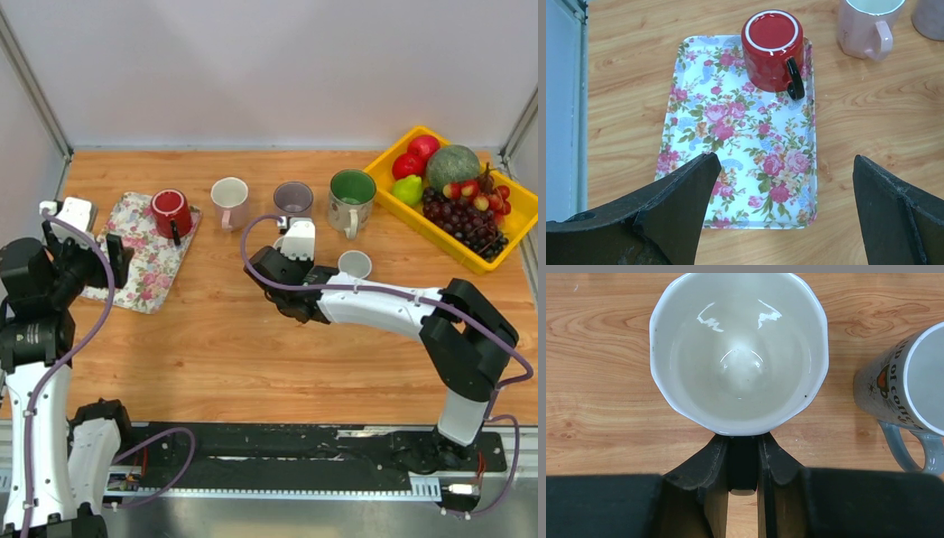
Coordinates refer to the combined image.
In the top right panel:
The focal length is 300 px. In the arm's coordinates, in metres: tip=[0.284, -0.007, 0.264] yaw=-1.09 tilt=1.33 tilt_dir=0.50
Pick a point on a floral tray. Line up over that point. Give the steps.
Floral tray: pixel (728, 130)
Going straight down, the gripper lands at: (795, 224)
Gap right in the picture: about -0.095 m
Gap up in the picture: about 0.130 m
Picture right, in the arm's axes = (cos(yaw), sin(yaw)) = (cos(-1.09), sin(-1.09)) = (0.462, -0.887)
Picture up, in the arm's axes = (-sin(yaw), cos(yaw)) = (0.887, 0.462)
Move = gap right * picture right + gap up * picture up = -0.095 * (0.462, -0.887) + 0.130 * (0.887, 0.462) = (0.071, 0.144) m
Goal = tip + move = (0.284, -0.007) + (0.071, 0.144) = (0.355, 0.137) m
Length of the move = sqrt(0.071^2 + 0.144^2) = 0.161 m
Lined up before the move (within 0.02 m)? 0.161 >= 0.02, so no
